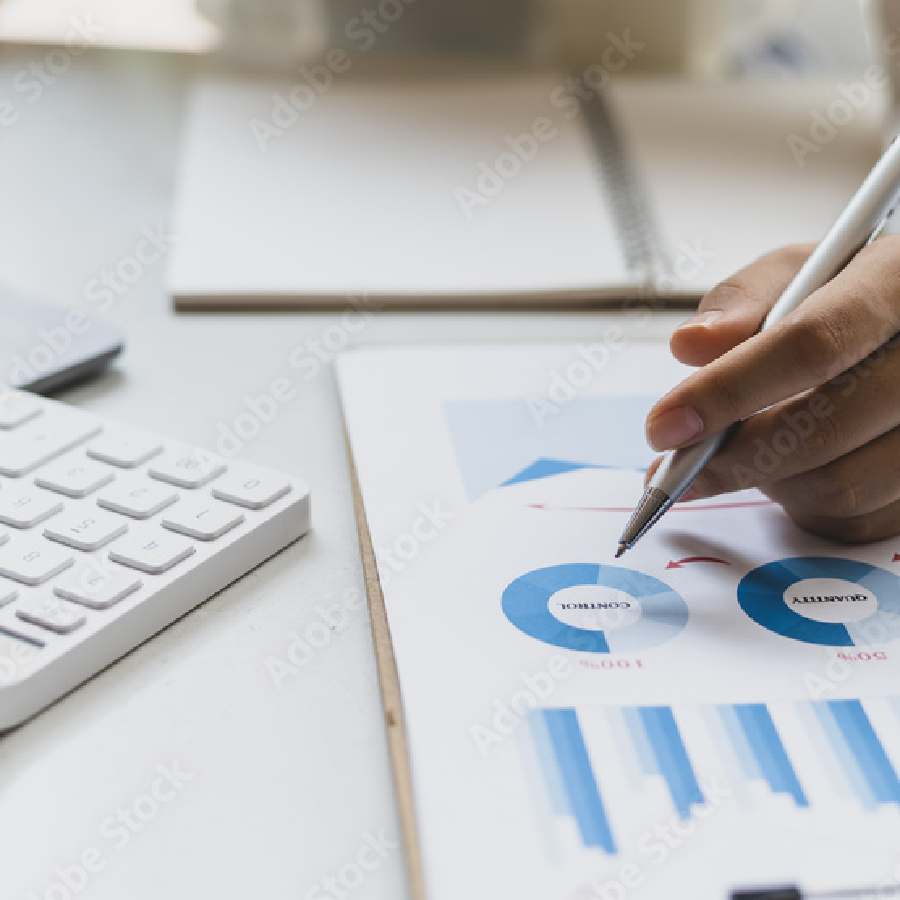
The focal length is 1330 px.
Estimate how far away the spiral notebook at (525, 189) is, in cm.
74.2
